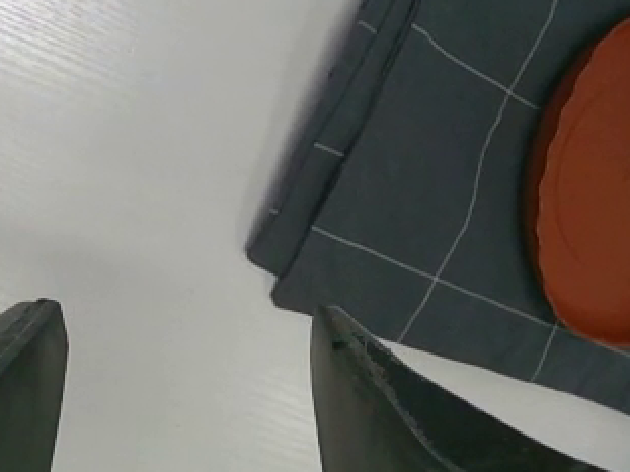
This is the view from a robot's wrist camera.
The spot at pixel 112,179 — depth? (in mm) 323 mm
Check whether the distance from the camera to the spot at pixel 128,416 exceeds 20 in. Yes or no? no
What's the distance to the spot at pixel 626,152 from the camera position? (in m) 0.442 m
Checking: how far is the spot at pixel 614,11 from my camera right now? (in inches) 16.3 in
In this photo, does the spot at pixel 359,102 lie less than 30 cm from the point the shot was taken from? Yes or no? no
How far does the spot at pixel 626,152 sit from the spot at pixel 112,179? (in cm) 27.6 cm
